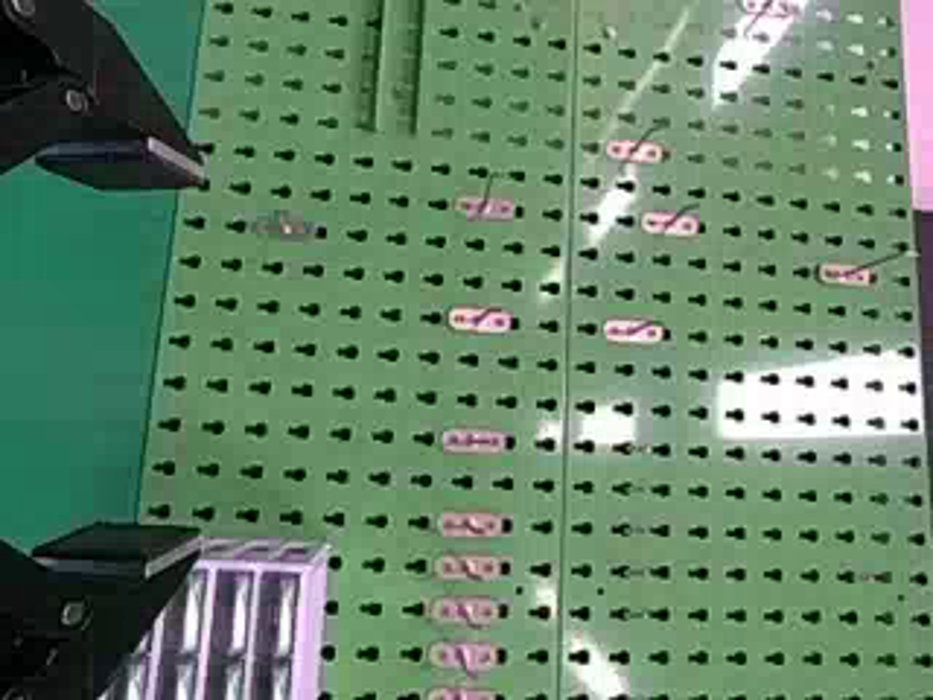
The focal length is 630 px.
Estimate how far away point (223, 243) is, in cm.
77.4
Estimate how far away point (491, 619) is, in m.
0.741
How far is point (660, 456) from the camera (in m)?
0.806
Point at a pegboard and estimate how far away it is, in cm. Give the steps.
Position in the image: (540, 368)
Opposite edges: (161, 350), (916, 350)
Size in pixels = 916 - 161 = 755 px
True size ≈ 98.4 cm
Depth = focal length × true size / size in pixels = 630 × 98.4 / 755 = 82.1 cm
